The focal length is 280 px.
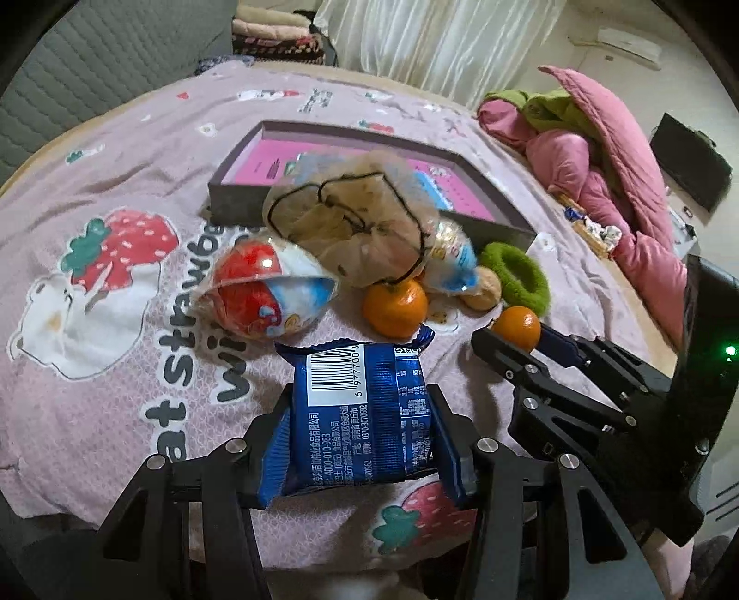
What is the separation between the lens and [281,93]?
494 mm

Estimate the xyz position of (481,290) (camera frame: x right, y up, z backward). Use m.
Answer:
(0.085, 0.019, -0.196)

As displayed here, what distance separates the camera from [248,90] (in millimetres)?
467

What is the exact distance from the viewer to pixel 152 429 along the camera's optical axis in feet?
0.336

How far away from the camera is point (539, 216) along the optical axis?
1.312 feet

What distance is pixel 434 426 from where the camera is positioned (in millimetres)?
92

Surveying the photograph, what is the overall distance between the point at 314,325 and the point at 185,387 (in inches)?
3.19

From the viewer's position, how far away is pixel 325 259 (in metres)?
0.165

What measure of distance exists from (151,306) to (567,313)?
0.339 meters

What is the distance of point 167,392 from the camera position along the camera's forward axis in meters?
0.114

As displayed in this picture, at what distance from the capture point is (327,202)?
16.2 centimetres

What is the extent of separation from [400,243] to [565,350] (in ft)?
0.415

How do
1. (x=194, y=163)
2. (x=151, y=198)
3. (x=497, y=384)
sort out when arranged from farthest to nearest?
(x=194, y=163), (x=151, y=198), (x=497, y=384)

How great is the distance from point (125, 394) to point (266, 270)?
0.102 meters

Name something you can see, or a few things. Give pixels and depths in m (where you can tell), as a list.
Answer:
- crumpled beige net bag (356, 231)
- strawberry-print bedspread (139, 139)
- blue snack packet (358, 413): 0.097 m

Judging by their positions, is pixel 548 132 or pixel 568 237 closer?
pixel 568 237

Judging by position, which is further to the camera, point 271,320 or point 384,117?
point 384,117

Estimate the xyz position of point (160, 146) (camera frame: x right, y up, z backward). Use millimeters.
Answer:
(-261, 219, -245)
